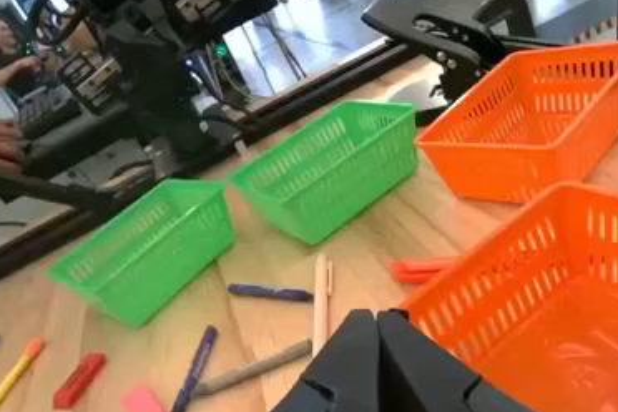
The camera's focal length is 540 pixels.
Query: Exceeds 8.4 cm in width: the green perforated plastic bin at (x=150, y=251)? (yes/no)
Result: yes
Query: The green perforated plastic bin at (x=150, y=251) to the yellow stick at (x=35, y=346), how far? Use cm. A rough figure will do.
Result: around 16 cm
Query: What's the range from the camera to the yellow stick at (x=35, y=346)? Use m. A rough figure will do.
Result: around 0.49 m
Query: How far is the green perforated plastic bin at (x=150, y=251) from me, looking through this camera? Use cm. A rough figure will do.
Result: around 44 cm
